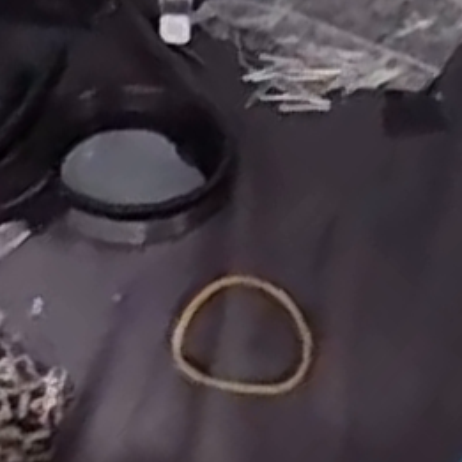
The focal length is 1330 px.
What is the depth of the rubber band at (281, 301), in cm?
44.6
